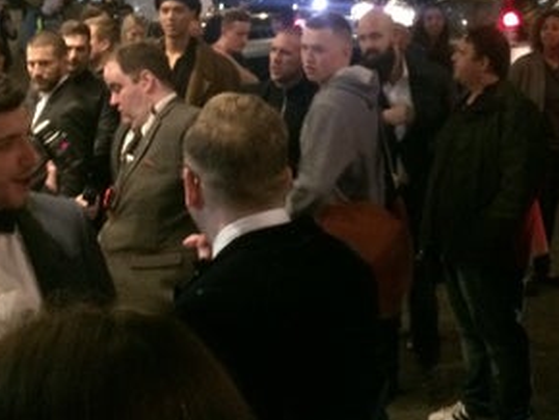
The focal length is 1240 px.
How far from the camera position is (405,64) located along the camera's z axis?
8.16m

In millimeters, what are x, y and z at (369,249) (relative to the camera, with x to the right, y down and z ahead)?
(317, 137, 4467)

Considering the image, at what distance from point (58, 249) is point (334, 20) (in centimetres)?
351

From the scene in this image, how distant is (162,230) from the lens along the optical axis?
5.03 metres

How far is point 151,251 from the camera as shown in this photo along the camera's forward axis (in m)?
5.00

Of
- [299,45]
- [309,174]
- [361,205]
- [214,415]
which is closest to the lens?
[214,415]

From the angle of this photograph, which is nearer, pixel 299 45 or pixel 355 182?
pixel 355 182

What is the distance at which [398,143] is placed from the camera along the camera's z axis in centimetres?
785

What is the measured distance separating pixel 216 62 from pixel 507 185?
2525 millimetres

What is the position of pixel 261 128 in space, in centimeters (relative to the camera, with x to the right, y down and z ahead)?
(-5, -21, 326)

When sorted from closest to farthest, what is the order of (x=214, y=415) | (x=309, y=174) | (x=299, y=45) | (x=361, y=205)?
1. (x=214, y=415)
2. (x=361, y=205)
3. (x=309, y=174)
4. (x=299, y=45)

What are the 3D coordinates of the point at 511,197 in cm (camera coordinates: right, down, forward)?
(105, -6, 571)

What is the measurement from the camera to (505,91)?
233 inches

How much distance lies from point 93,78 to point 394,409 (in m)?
2.48

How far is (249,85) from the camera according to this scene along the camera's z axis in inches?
324

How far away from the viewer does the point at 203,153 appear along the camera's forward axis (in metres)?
3.23

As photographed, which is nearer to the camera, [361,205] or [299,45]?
[361,205]

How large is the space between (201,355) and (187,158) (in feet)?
5.91

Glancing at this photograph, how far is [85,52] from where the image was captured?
7.66 m

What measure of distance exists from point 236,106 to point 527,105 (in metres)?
2.85

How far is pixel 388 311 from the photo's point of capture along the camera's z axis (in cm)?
481

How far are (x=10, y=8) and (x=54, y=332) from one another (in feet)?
98.1
